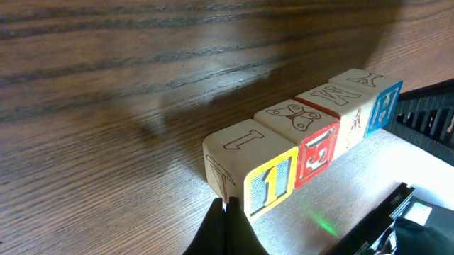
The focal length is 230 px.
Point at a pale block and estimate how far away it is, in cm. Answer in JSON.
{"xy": [250, 155], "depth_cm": 9.2}
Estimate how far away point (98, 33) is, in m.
0.067
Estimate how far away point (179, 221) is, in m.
0.118
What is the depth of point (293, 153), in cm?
9.7
